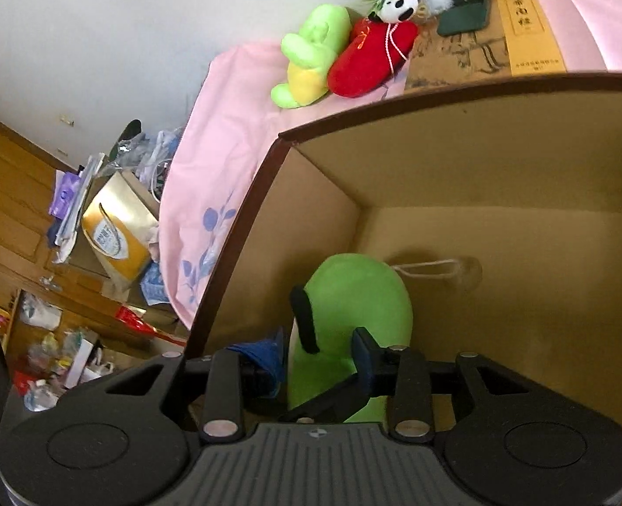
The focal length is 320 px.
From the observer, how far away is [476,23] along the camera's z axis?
28.2 cm

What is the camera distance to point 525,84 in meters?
0.111

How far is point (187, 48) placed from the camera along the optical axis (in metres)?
0.602

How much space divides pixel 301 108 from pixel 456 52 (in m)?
0.248

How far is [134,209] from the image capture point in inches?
24.11

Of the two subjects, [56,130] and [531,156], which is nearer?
[531,156]

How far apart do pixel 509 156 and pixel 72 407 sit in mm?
213

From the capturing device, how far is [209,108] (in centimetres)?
55.5

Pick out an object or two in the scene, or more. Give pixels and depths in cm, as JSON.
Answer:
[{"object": "gold paper bag", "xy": [118, 235], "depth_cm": 62.1}]

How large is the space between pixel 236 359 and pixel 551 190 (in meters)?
0.197

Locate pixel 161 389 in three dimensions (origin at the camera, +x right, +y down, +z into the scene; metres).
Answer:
(-0.035, 0.032, 0.067)

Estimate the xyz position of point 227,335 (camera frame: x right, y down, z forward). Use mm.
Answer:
(-56, 55, 210)

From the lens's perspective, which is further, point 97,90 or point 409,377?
point 97,90

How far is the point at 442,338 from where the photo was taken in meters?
0.197

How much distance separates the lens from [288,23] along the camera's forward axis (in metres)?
0.489

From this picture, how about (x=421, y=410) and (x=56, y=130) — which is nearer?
(x=421, y=410)

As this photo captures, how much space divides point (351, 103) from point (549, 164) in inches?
11.95

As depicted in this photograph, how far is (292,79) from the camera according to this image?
1.389 ft
